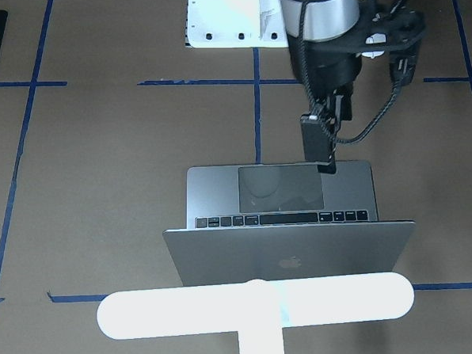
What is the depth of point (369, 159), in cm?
93.9
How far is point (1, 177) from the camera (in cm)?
89.5
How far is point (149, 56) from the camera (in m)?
1.012
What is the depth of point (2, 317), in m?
0.807
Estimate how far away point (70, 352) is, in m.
0.785
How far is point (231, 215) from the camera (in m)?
0.872
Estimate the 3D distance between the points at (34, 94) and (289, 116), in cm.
45.2
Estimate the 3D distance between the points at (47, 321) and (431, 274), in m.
0.586
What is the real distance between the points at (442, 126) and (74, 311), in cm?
68.3
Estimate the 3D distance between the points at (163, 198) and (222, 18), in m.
0.385
